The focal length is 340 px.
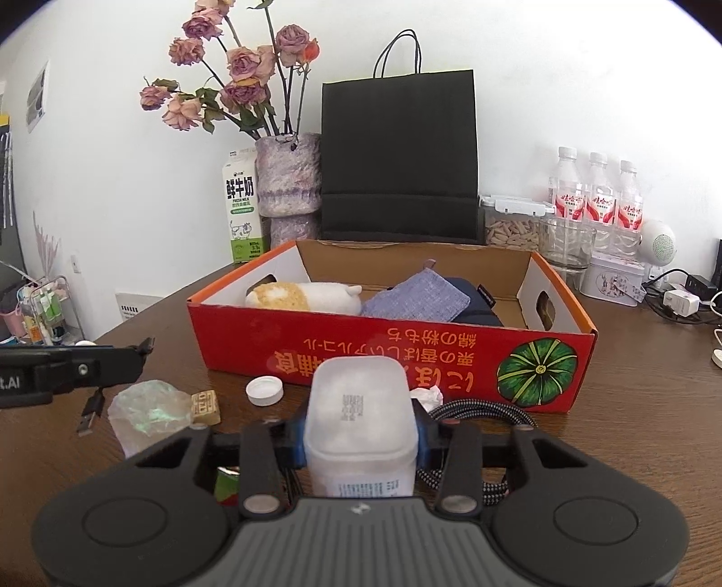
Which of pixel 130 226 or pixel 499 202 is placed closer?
pixel 499 202

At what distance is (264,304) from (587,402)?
30.0cm

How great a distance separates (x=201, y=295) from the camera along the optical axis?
0.28 m

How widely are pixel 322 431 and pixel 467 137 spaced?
457mm

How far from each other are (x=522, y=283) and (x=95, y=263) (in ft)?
4.81

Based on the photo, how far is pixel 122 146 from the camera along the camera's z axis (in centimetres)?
75.1

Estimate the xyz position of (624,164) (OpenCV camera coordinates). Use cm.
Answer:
(45.0, -27.7, 39.3)

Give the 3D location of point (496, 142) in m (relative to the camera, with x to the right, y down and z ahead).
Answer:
(0.234, -0.321, 0.489)

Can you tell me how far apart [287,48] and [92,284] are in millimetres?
1326

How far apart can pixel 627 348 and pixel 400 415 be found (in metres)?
0.34

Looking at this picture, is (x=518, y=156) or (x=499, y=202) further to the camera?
(x=518, y=156)

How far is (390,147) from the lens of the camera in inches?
18.13

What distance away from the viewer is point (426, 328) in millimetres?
215

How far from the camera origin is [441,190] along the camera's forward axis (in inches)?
18.10

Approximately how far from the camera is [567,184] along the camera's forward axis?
43.7 cm

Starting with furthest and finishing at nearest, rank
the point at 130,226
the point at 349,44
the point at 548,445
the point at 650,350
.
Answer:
the point at 130,226 → the point at 349,44 → the point at 650,350 → the point at 548,445

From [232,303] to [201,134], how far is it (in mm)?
623

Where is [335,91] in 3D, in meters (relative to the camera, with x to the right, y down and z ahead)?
(-0.044, -0.382, 0.448)

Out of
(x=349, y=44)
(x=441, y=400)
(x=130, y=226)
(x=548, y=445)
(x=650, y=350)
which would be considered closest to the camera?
(x=548, y=445)

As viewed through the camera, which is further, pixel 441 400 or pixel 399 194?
pixel 399 194

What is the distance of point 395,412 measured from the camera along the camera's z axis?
10.9 centimetres

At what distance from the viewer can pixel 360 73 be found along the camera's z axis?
0.50m

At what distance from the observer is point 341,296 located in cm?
34.1
